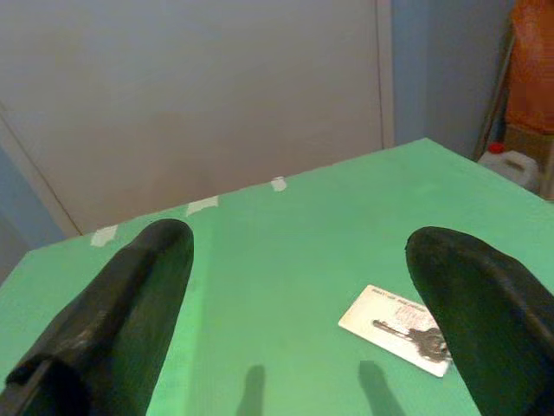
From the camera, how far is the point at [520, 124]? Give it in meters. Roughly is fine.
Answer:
0.95 m.
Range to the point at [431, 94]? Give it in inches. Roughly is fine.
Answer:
38 in.
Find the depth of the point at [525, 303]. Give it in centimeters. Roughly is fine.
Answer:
6 cm.
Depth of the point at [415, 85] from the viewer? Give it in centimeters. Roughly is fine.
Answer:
96 cm.
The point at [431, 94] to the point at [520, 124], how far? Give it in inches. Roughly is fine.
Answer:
10 in.
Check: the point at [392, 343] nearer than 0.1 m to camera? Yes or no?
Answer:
No.
